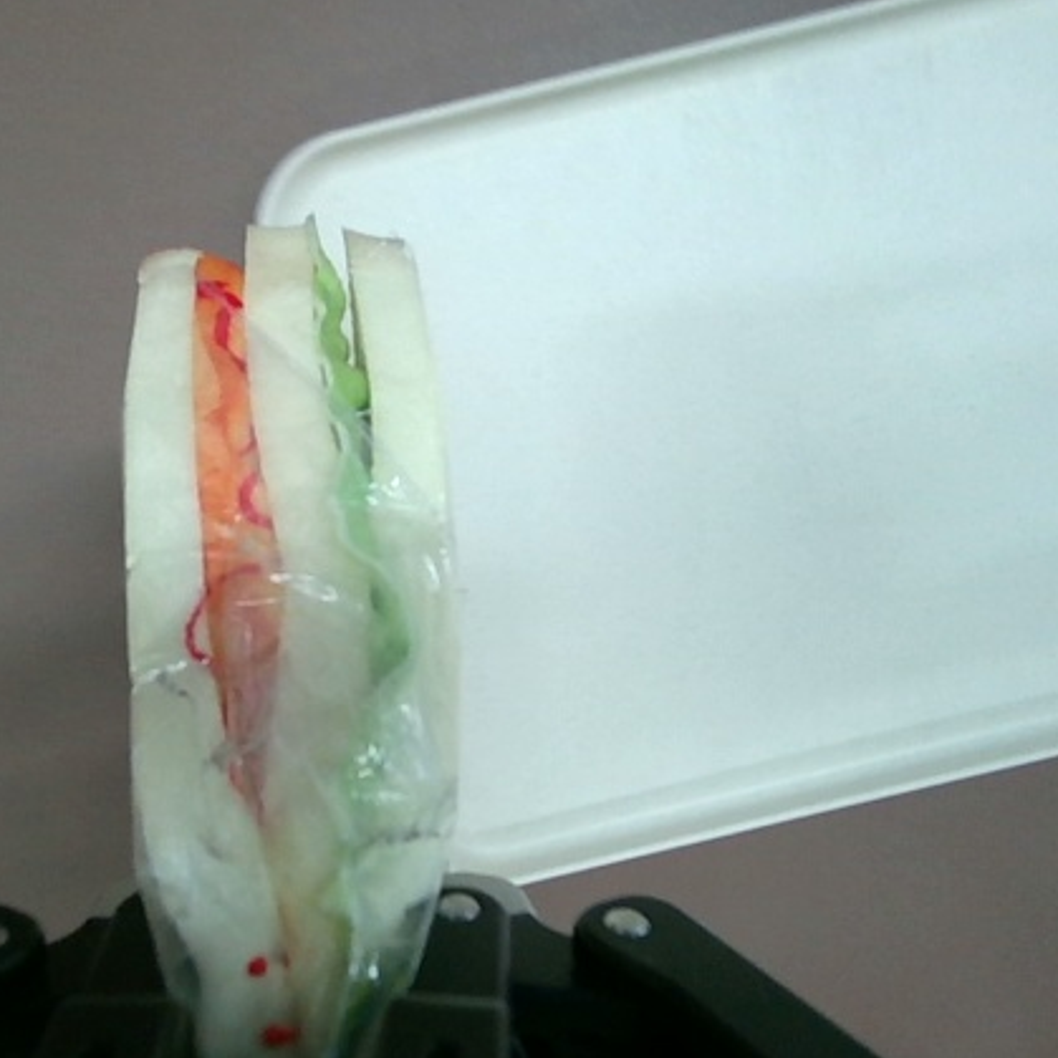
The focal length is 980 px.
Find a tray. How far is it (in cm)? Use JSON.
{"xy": [791, 402], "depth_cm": 33.6}
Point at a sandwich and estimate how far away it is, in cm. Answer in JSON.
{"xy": [286, 677], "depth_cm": 10.2}
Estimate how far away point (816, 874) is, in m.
0.360
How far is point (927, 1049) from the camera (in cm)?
37.0
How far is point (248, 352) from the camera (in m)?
0.113
